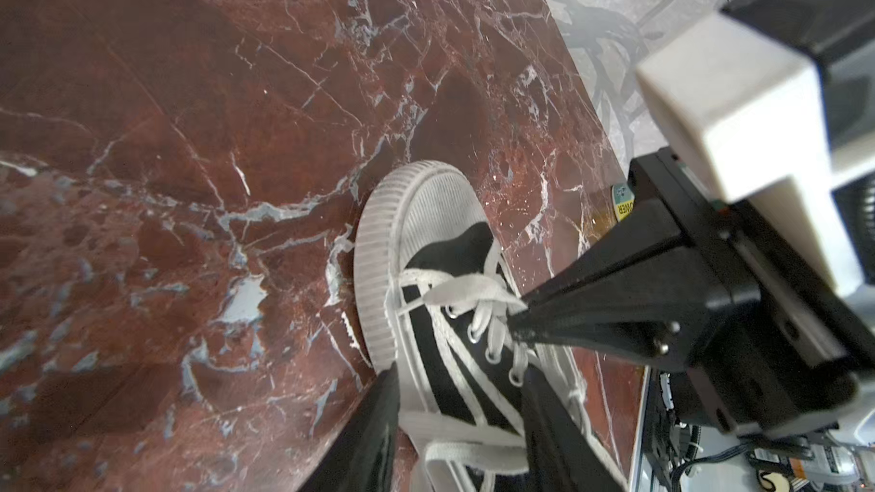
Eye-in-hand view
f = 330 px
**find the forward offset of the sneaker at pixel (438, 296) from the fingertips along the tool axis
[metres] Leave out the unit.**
0.049

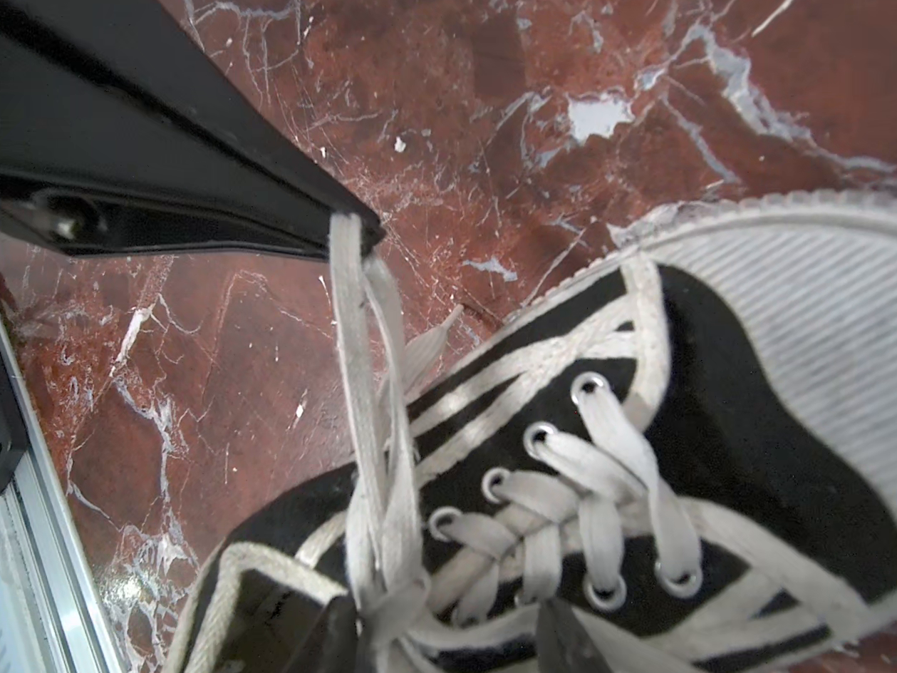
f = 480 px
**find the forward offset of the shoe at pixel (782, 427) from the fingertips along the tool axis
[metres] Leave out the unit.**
0.018

